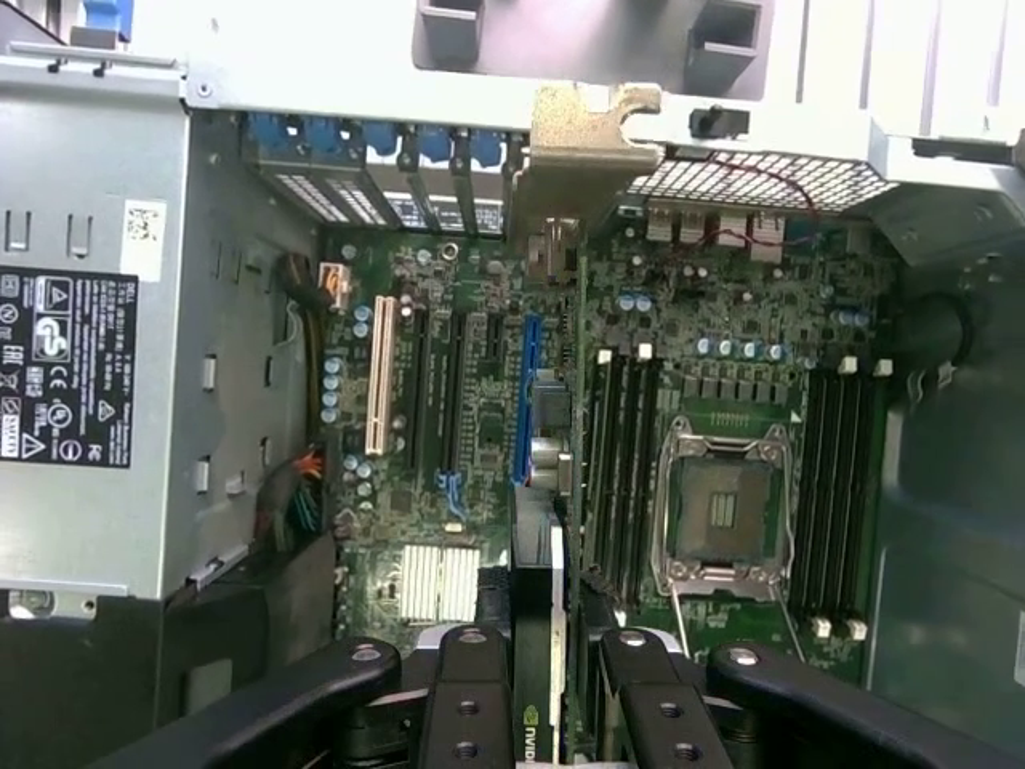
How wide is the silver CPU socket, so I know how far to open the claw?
My estimate is 7.7 centimetres.
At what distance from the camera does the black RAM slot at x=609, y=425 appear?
Around 35.3 centimetres.
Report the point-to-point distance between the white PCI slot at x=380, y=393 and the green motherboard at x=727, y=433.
Looks like 19.6 centimetres.
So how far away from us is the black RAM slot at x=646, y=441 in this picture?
About 35.4 centimetres from the camera.
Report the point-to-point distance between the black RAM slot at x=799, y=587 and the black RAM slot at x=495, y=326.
Somewhere around 22.8 centimetres.
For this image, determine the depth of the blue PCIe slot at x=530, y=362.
It's 34.8 centimetres away.
